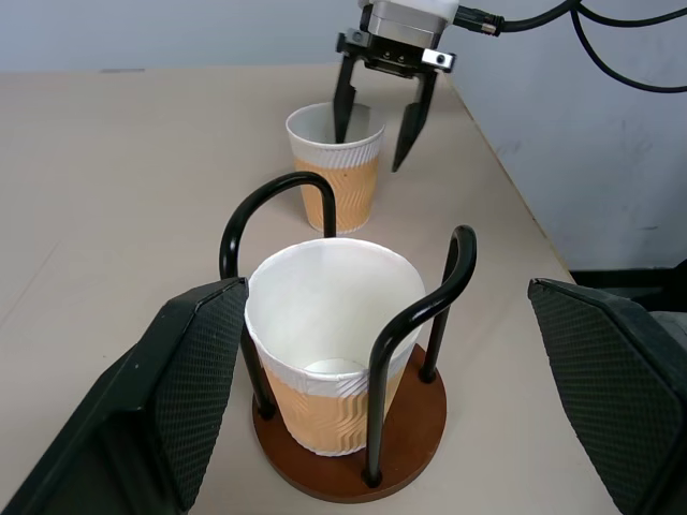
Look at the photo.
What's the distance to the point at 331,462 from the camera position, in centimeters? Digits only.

20.8

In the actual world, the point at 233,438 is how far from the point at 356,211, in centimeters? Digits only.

18.8

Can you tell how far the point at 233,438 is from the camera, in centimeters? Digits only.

22.5

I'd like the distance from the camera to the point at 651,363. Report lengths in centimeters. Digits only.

6.4

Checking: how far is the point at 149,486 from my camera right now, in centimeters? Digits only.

6.3

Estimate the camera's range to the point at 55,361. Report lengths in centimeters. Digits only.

25.7

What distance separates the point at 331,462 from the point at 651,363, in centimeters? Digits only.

17.6

